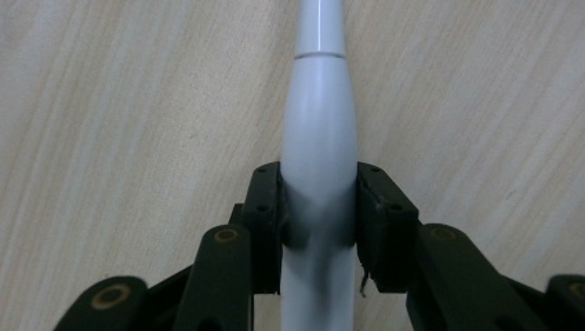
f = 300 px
Please report the distance between the lens and the point at <300, 111>. Roughly is fine.
roughly 0.08 meters
Please report the distance between the lens and the point at <454, 163>. Roughly is fine.
roughly 0.11 meters
Please report the distance between the lens and the point at <531, 265>. Roughly is fine.
roughly 0.11 meters
Please report the distance between the lens and the point at <414, 189>. Roughly is fine.
roughly 0.11 meters
